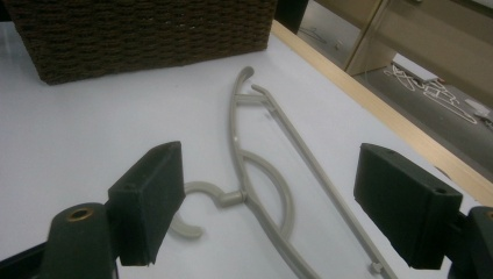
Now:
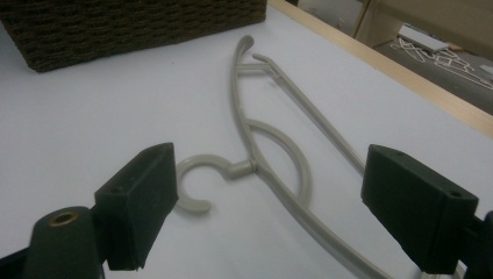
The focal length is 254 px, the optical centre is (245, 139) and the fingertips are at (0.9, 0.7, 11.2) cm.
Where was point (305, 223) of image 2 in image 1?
[284, 254]
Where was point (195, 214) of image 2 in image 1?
[188, 239]
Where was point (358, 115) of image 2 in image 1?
[343, 154]
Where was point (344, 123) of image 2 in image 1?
[329, 161]
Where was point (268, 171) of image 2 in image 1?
[255, 202]
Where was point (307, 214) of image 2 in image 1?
[287, 246]
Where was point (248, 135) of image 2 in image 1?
[241, 165]
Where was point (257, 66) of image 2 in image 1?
[255, 98]
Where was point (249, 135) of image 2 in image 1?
[242, 165]
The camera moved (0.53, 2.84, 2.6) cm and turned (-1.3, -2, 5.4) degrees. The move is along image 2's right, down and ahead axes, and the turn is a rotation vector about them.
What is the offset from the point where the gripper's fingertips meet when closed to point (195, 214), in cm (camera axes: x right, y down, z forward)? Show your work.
Same point in image 1: (188, 239)
Lens distortion: small
Corrected for the turn = (188, 239) rotated by (1.3, 2, -5.4) degrees = (207, 236)
Shift in y = 236 - 214 = 22 px
Pixels from centre = 236 - 139 = 97 px
Depth = (focal length * move down - pixels from centre * move ahead) / shift = (254 * 2.84 - 97 * 2.6) / 22 = (721.36 - 252.2) / 22 = 469.16 / 22 = 21.3 cm
Right of the camera = (x - centre x) * depth / focal length = (195 - 245) * 21.3 / 254 = -4.2 cm
Down from the camera = (y - centre y) * depth / focal length = (214 - 139) * 21.3 / 254 = 6.3 cm
From the fingertips = (right, down, depth) - fingertips = (-4.2, 6.3, 21.3) - (0.9, 0.7, 11.2) = (-5.1, 5.6, 10.1) cm
Between the fingers? no
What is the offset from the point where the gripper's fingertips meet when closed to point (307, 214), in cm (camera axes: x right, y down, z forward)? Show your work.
Same point in image 1: (287, 246)
Lens distortion: small
Corrected for the turn = (287, 246) rotated by (1.3, 2, -5.4) degrees = (305, 235)
Shift in y = 235 - 214 = 21 px
Pixels from centre = 235 - 139 = 96 px
Depth = (focal length * move down - pixels from centre * move ahead) / shift = (254 * 2.84 - 96 * 2.6) / 21 = (721.36 - 249.6) / 21 = 471.76 / 21 = 22.5 cm
Right of the camera = (x - centre x) * depth / focal length = (307 - 245) * 22.5 / 254 = 5.5 cm
Down from the camera = (y - centre y) * depth / focal length = (214 - 139) * 22.5 / 254 = 6.6 cm
From the fingertips = (right, down, depth) - fingertips = (5.5, 6.6, 22.5) - (0.9, 0.7, 11.2) = (4.6, 5.9, 11.3) cm
Between the fingers? no
